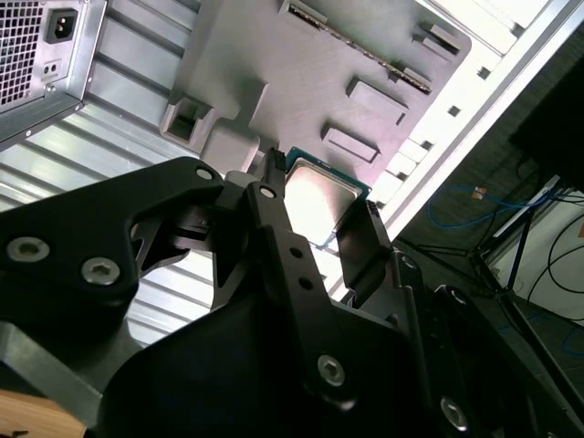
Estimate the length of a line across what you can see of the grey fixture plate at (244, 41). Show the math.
True size ≈ 21.8 cm
Edges: (197, 18), (428, 107)
Apparent size = sqrt((428 - 197)^2 + (107 - 18)^2) = 248 px
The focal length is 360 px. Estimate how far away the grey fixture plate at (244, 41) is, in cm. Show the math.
Depth = focal length * true size / apparent size = 360 * 21.8 / 248 = 31.6 cm
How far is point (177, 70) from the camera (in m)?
0.33
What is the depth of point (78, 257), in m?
0.07
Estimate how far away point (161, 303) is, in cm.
48.2
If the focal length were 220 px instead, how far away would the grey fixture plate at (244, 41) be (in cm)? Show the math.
Depth = focal length * true size / apparent size = 220 * 21.8 / 248 = 19.3 cm
